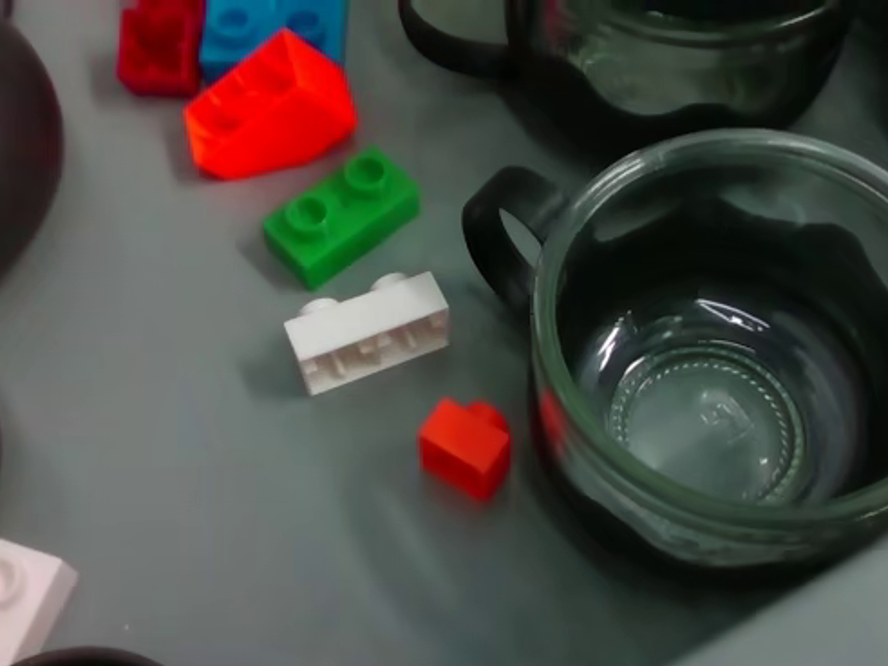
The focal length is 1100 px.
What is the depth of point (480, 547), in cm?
21.7
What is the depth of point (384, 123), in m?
0.257
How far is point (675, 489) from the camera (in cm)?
17.0
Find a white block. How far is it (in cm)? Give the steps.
Location: (393, 324)
Endpoints: (296, 355), (443, 300)
Size in the image = sqrt((443 - 296)^2 + (355 - 300)^2) = 157 px
Real size ≈ 3.2 cm
Depth = focal length * real size / size in the image = 1100 * 3.2 / 157 = 22.4 cm
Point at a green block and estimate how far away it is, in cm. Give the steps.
Location: (357, 207)
Endpoints: (282, 259), (404, 174)
Size in the image = sqrt((404 - 282)^2 + (259 - 174)^2) = 149 px
Real size ≈ 3.2 cm
Depth = focal length * real size / size in the image = 1100 * 3.2 / 149 = 23.6 cm
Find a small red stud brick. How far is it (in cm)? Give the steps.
Location: (465, 444)
Endpoints: (425, 423), (508, 464)
Size in the image = sqrt((508 - 425)^2 + (464 - 423)^2) = 93 px
Real size ≈ 1.8 cm
Depth = focal length * real size / size in the image = 1100 * 1.8 / 93 = 21.3 cm
